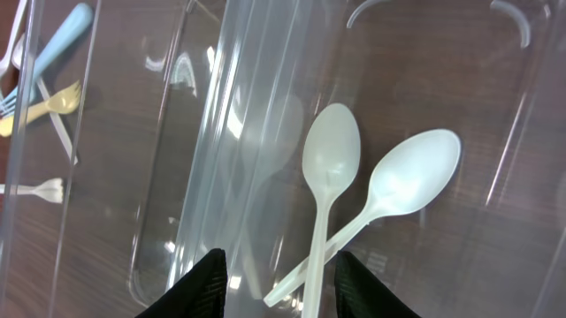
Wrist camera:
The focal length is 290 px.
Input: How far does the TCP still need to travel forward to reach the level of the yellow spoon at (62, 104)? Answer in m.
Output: 0.214m more.
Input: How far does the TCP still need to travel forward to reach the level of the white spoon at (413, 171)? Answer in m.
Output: 0.084m more.
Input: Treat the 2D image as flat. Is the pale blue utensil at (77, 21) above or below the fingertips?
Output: In the 2D image, the pale blue utensil at (77, 21) is above the fingertips.
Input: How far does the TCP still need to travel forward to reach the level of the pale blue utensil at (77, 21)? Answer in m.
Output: 0.229m more.
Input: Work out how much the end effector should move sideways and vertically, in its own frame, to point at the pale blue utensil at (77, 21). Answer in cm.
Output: Shift 19.6cm to the left and 7.7cm up.
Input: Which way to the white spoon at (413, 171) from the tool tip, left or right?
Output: I'd say right.
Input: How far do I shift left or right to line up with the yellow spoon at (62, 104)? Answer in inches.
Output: Maybe 8.9in to the left.
